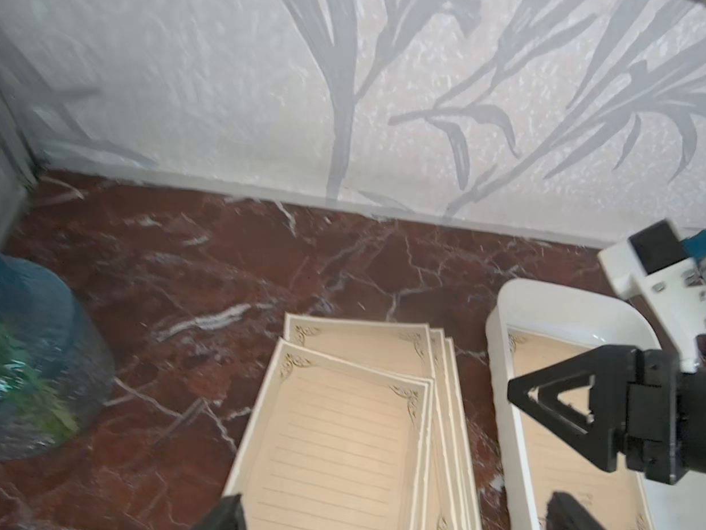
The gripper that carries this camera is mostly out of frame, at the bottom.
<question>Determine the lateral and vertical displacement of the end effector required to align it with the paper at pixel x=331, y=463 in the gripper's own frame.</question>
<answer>left: 66 mm, then down: 235 mm</answer>
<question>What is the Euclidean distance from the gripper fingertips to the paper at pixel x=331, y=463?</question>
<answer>approximately 327 mm</answer>
